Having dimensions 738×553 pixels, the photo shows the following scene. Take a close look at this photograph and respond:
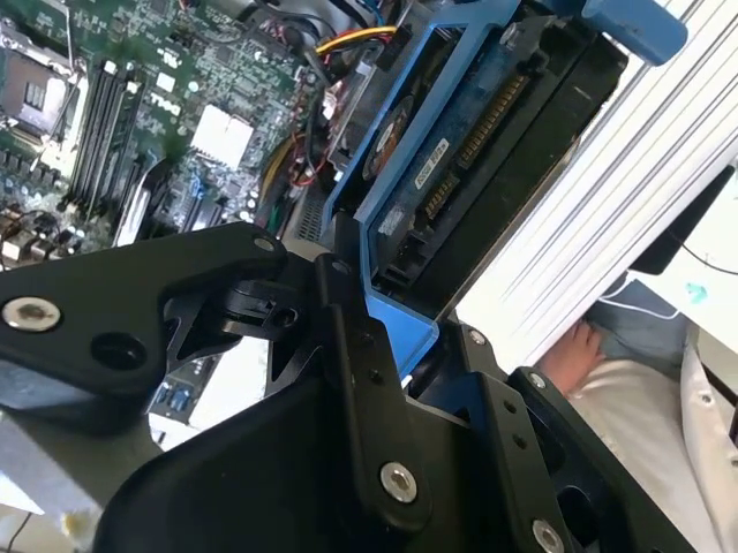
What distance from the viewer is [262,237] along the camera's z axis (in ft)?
0.349

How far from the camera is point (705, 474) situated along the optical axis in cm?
74.6

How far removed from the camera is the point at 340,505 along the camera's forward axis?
0.063 meters

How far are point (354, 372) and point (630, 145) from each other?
0.472 m

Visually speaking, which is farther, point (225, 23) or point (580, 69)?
point (225, 23)

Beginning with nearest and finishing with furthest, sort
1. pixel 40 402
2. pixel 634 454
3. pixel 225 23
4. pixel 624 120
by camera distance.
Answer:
pixel 40 402, pixel 225 23, pixel 624 120, pixel 634 454

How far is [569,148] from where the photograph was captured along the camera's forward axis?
10.9 cm

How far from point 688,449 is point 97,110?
3.247 feet

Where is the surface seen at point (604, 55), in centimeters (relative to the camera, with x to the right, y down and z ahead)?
(5.3, -5.0, 10.2)

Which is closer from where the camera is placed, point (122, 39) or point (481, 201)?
point (481, 201)

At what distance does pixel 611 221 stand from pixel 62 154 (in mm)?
555

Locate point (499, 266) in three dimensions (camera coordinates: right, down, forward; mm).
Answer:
(149, -10, 516)

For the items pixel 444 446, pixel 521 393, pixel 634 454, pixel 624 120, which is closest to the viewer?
pixel 444 446

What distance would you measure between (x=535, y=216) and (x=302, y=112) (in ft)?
0.862

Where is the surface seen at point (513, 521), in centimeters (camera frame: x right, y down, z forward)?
(2.2, 3.7, 6.7)

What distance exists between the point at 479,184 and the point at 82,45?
0.413m

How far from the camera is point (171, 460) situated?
6.0 cm

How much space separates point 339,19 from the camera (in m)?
0.376

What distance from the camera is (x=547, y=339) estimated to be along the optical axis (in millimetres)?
570

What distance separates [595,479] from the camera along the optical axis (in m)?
0.091

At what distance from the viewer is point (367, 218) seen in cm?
14.2

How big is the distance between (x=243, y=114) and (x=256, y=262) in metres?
0.353

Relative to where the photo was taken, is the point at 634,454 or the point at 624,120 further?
the point at 634,454
